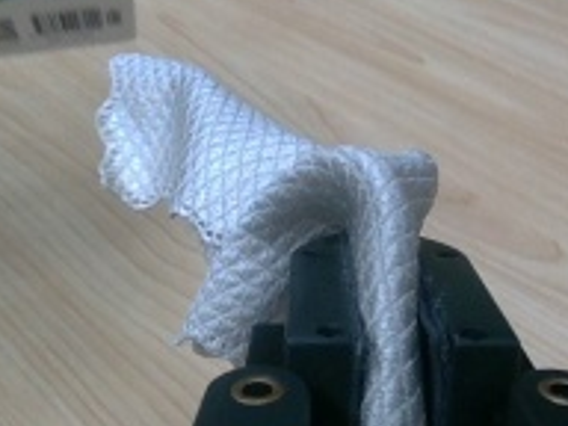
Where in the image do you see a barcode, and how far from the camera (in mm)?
[69, 22], 232 mm

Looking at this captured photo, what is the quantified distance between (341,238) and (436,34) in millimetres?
264

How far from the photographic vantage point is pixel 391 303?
85mm

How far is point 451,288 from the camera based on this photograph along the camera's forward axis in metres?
0.087

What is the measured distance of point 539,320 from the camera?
225mm

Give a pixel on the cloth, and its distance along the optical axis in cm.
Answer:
(306,205), 10.5 cm

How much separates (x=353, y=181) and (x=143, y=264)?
0.588 feet

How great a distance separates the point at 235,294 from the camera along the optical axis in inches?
4.49

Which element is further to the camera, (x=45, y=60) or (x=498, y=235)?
(x=45, y=60)

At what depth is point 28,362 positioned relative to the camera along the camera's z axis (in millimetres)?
238

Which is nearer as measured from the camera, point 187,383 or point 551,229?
point 187,383

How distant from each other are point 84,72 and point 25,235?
4.35 inches

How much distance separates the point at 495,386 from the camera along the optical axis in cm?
7.3

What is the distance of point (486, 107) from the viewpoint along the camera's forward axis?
30.0 cm

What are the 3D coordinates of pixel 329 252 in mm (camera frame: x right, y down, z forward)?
(7, 6, 99)

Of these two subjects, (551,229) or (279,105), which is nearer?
(551,229)

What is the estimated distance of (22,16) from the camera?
0.225m

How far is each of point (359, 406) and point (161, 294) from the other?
18.3cm

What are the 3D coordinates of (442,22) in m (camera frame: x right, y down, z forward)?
(0.085, -0.101, 0.346)
